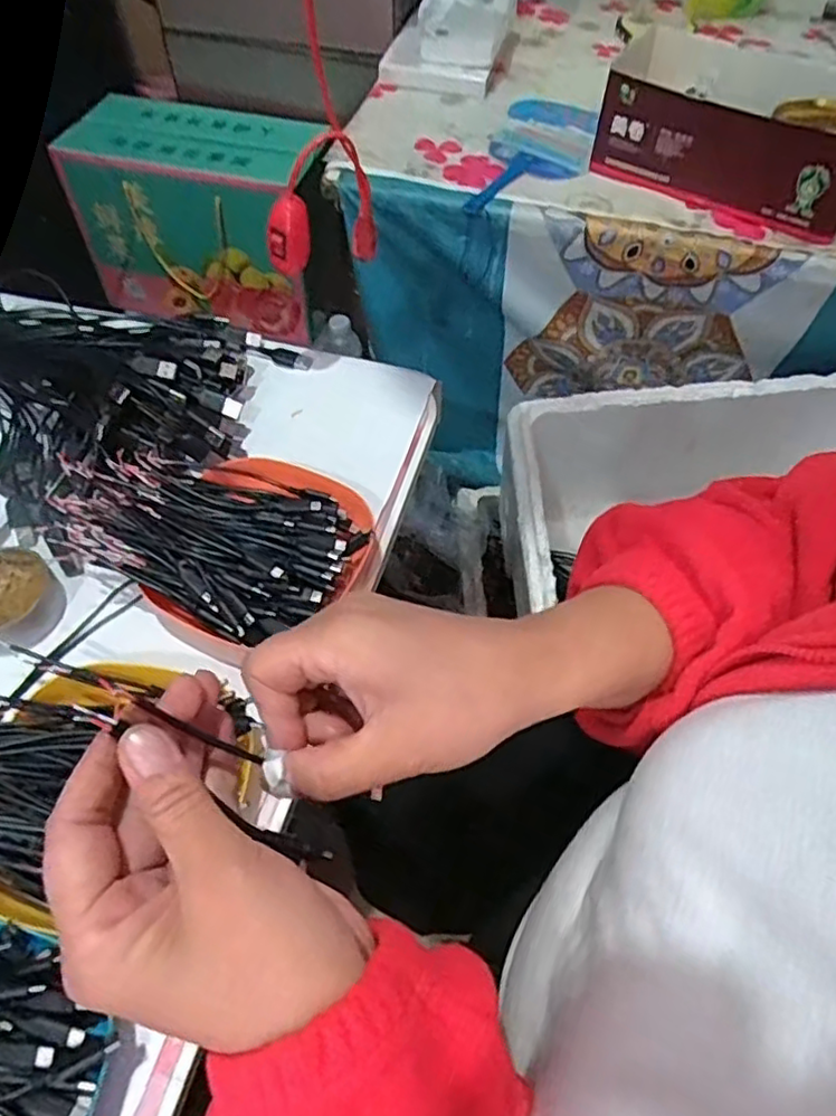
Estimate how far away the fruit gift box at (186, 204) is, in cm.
96.1
